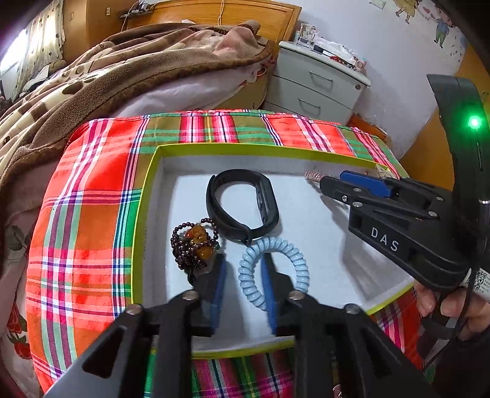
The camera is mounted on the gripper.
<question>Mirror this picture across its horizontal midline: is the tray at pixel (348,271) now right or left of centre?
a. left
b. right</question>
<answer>b. right</answer>
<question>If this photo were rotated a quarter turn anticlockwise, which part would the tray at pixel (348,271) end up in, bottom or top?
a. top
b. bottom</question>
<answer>a. top</answer>
